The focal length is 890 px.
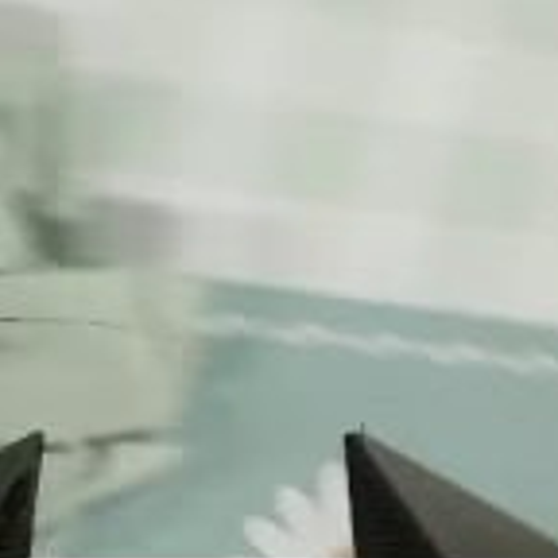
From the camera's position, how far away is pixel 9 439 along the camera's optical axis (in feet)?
1.202

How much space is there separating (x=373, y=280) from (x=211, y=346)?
0.077m

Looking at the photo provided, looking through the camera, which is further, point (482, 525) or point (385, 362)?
point (385, 362)

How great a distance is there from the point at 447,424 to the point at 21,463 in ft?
0.873

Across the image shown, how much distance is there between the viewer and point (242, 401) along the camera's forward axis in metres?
0.385

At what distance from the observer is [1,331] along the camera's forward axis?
1.196ft

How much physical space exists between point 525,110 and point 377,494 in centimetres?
26.8

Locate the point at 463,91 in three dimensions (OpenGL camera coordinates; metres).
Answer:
(0.079, 0.081, -0.395)

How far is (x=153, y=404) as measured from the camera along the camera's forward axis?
1.238 ft

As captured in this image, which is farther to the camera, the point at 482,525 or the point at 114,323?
the point at 114,323

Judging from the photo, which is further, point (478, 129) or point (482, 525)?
point (478, 129)

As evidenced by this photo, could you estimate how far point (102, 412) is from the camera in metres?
0.373

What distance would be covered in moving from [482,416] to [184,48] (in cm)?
20.8

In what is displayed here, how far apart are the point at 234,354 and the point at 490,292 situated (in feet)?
0.383

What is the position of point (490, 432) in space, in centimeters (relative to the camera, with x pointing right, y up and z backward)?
(9.3, -6.8, -40.8)

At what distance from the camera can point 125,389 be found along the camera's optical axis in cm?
37.5

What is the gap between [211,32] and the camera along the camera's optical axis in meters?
0.373

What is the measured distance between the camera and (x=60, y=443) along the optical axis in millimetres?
370

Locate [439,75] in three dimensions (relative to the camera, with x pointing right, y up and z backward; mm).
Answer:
(69, 88, -393)

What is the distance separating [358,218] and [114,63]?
123 mm

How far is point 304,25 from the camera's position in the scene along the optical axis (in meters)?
0.380
